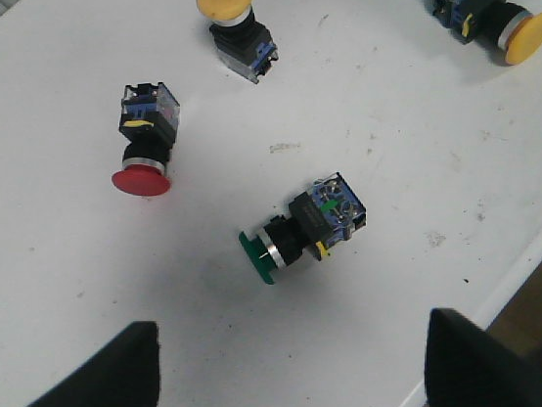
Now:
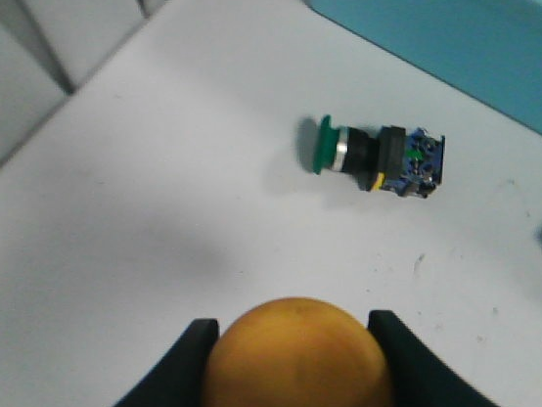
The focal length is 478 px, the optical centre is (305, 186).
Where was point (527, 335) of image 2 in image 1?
[398, 64]
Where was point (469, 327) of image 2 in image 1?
[353, 60]
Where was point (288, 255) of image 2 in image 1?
hidden
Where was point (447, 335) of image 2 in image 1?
[335, 65]
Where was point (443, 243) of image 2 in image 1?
[345, 6]
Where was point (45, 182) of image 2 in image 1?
out of view
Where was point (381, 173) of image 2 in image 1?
out of view
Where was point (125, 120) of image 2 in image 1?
out of view
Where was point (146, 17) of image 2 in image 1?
out of view
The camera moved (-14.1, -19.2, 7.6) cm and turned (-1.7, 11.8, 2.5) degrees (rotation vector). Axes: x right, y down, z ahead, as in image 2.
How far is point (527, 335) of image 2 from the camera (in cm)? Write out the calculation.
Same point in image 1: (398, 64)
Lens distortion: small
Without the rotation = (398, 64) rotated by (1.7, -11.8, -2.5) degrees = (293, 49)
Shift in y = 49 - 335 = -286 px
Pixels from centre = 49 - 186 = -137 px
Depth = (focal length * move down - pixels from centre * move ahead) / shift = (478 * (-19.2) - (-137) * 7.6) / (-286) = (-9177.6 - (-1041.2)) / (-286) = -8136.4 / (-286) = 28.4 cm
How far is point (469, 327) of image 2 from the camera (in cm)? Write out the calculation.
Same point in image 1: (353, 60)
Lens distortion: small
Without the rotation = (353, 60) rotated by (1.7, -11.8, -2.5) degrees = (248, 45)
Shift in y = 45 - 327 = -282 px
Pixels from centre = 45 - 186 = -141 px
Depth = (focal length * move down - pixels from centre * move ahead) / shift = (478 * (-19.2) - (-141) * 7.6) / (-282) = (-9177.6 - (-1071.6)) / (-282) = -8106 / (-282) = 28.7 cm
